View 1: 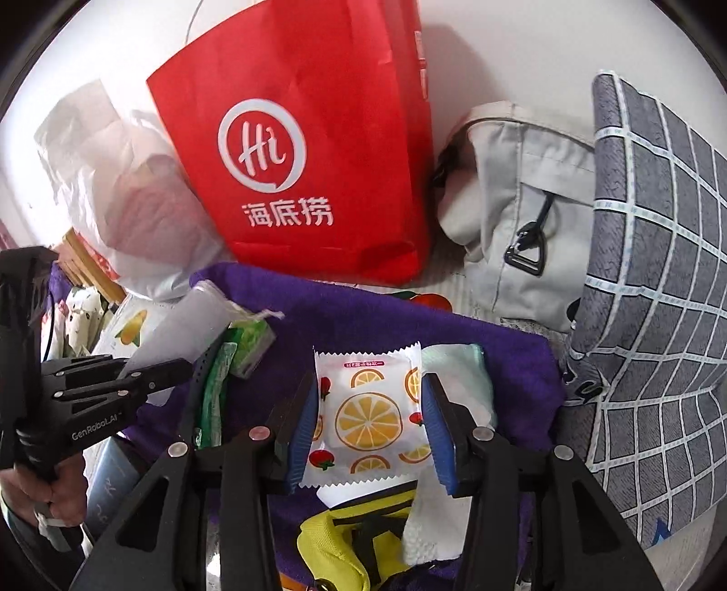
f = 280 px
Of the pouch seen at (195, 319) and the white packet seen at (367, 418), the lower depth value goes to the white packet.
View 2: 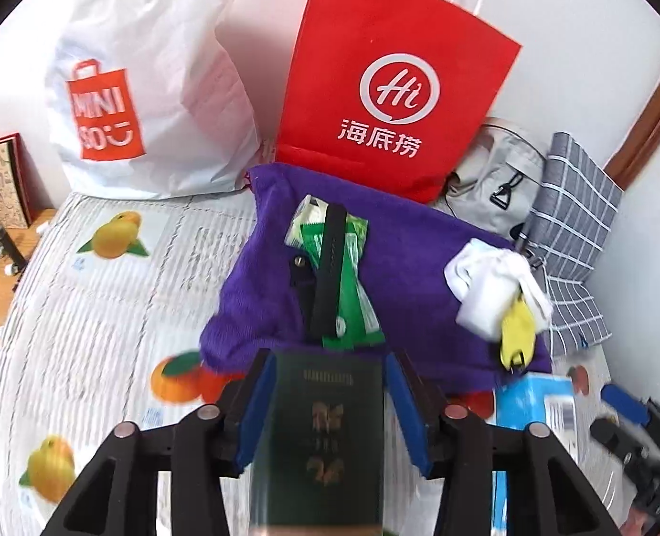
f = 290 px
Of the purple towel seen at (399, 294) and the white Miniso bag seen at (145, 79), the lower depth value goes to the white Miniso bag.
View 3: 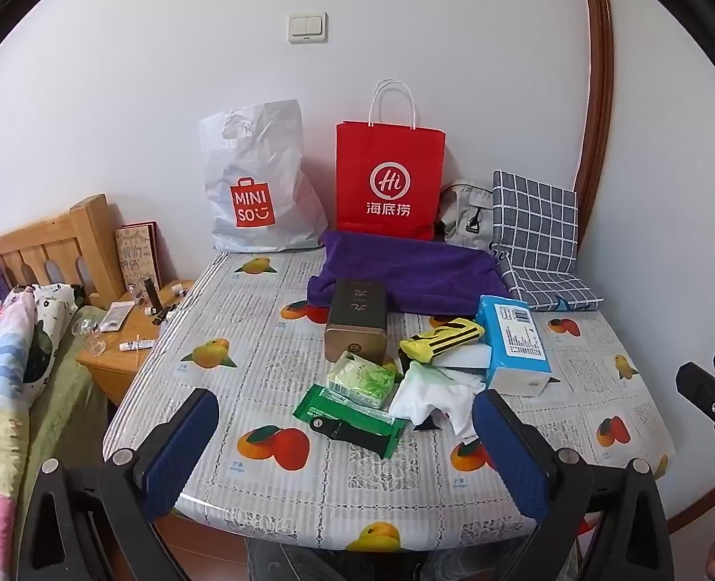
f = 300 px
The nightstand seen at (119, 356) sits 57 centimeters from the camera.
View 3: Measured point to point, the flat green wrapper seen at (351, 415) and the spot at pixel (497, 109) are 77 centimeters apart.
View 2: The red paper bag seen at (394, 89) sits 26 centimeters from the camera.
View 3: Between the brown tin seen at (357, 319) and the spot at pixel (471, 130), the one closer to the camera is the brown tin seen at (357, 319).
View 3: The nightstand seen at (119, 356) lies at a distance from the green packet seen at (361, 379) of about 64 centimeters.
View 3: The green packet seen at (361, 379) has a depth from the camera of 35 centimeters.
